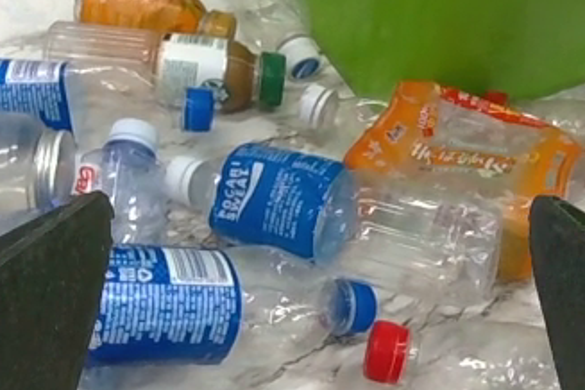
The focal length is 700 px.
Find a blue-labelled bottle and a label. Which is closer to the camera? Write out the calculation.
Blue-labelled bottle: pixel (263, 195), depth: about 40.7 cm
Label: pixel (172, 301), depth: about 32.0 cm
Compare the depths: 32.0 < 40.7
Answer: label
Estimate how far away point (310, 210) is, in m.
0.398
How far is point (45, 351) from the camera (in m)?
0.116
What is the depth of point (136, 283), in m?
0.315
